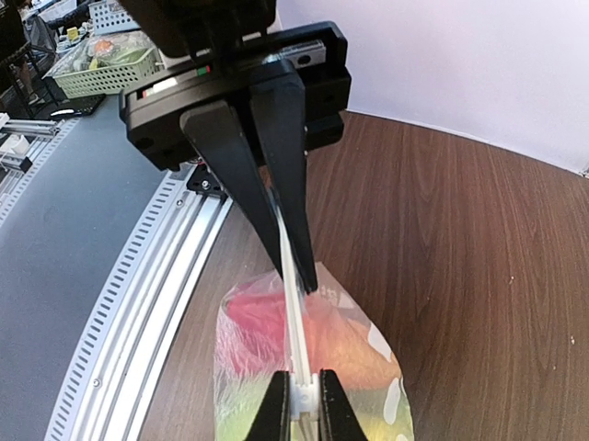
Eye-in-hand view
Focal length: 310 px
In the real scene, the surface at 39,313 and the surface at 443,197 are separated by 62.0 cm, point to point.
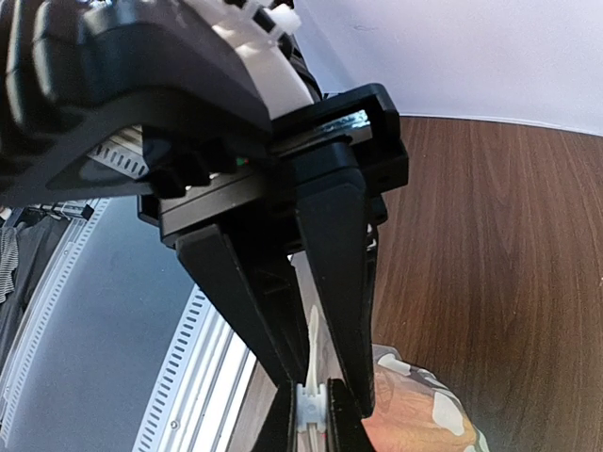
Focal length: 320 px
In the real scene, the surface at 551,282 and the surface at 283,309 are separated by 34.6 cm, point to point.
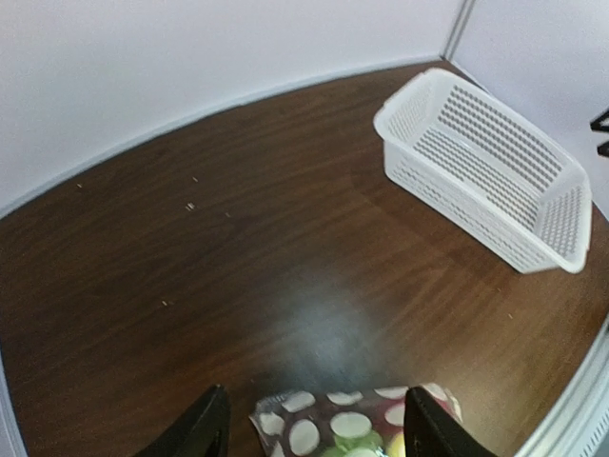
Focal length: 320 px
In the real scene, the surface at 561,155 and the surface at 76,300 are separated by 78.8 cm, point to point.
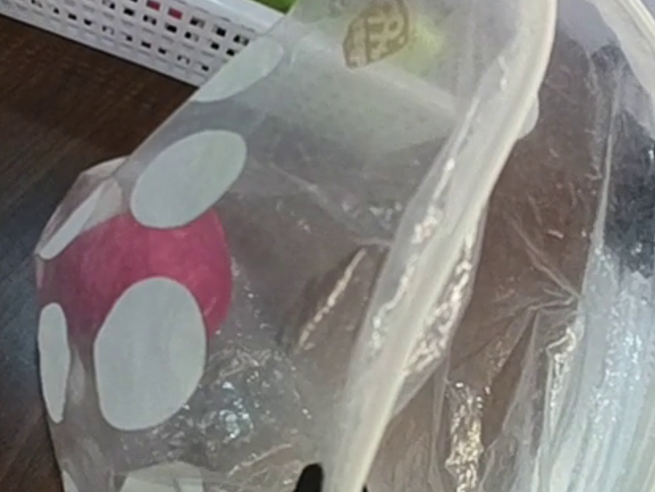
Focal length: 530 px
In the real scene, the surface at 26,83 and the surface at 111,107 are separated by 4.9 cm, point to point.
